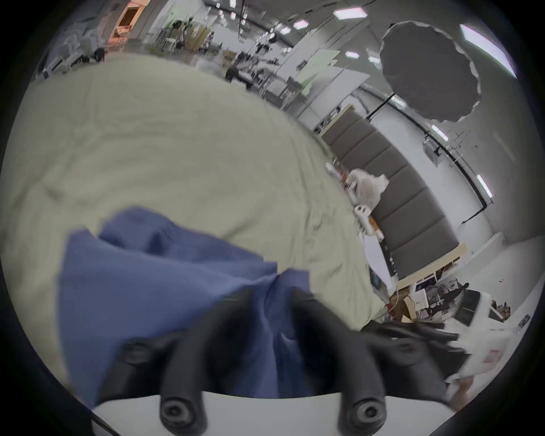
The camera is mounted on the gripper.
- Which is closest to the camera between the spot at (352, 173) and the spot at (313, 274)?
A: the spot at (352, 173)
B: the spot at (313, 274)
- B
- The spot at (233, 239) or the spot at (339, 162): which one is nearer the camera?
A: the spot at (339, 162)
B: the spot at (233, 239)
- B
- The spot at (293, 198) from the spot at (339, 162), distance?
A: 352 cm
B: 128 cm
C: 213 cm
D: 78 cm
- D
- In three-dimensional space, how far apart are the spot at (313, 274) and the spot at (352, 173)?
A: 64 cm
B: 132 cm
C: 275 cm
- A
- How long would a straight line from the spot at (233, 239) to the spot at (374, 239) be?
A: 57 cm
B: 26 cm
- A
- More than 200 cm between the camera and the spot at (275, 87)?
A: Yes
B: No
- A
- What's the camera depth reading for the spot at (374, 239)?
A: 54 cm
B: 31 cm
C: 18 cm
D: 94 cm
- A
